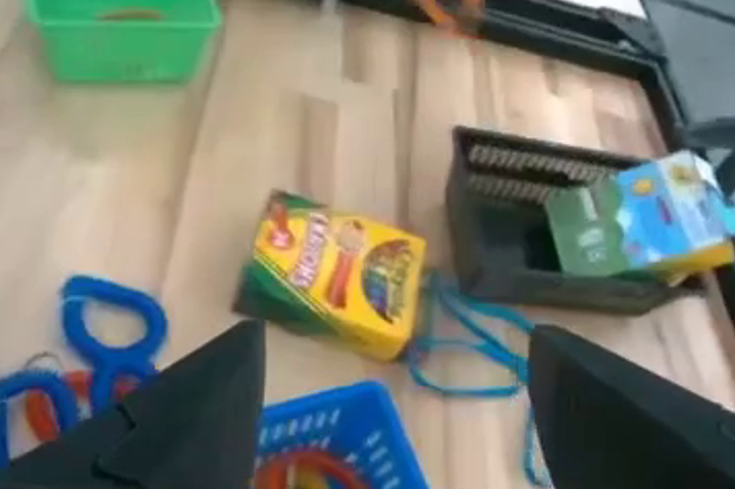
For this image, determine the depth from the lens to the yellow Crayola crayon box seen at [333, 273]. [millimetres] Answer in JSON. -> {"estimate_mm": 369}
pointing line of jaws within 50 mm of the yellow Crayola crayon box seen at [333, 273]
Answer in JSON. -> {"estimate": false}
